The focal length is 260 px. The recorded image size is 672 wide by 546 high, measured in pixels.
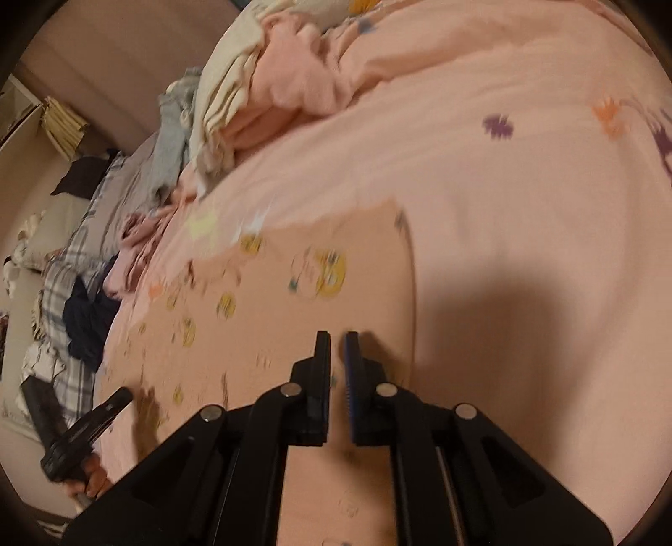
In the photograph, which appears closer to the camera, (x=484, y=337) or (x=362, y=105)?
(x=484, y=337)

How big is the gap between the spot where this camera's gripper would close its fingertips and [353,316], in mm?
25

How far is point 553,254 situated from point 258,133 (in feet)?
1.109

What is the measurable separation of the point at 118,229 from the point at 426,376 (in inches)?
34.65

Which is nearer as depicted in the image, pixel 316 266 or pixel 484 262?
pixel 484 262

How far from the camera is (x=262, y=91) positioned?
202mm

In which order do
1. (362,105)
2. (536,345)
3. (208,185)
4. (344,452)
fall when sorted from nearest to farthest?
1. (536,345)
2. (344,452)
3. (362,105)
4. (208,185)

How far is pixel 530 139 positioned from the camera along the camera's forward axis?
12.7 centimetres

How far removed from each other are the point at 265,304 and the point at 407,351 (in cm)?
11.4

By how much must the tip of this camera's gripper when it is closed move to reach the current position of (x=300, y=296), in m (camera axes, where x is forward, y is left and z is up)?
(0.047, 0.026, 0.021)

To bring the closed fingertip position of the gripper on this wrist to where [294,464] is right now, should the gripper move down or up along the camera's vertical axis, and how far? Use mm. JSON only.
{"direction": "down", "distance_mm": 79}

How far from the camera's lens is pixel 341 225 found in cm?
18.4

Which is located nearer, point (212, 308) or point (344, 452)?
point (344, 452)

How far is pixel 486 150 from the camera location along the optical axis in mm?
145

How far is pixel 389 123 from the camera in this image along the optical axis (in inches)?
7.88

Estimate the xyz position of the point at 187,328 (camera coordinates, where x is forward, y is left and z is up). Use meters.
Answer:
(0.242, 0.162, -0.059)

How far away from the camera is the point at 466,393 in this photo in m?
0.102

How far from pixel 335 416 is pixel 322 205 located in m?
0.156

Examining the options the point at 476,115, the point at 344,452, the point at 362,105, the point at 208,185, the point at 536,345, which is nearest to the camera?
the point at 536,345

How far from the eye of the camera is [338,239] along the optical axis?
0.590 ft

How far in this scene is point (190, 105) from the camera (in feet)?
1.114

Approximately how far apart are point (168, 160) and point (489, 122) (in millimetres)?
502

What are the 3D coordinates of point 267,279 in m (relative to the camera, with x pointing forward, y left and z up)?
(0.201, 0.055, -0.004)

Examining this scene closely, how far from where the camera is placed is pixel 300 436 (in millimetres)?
66

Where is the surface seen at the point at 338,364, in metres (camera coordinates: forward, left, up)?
(0.141, -0.001, -0.051)

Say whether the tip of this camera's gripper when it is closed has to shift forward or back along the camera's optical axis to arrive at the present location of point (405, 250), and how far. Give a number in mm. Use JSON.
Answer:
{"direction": "forward", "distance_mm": 21}

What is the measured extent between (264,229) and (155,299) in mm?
260
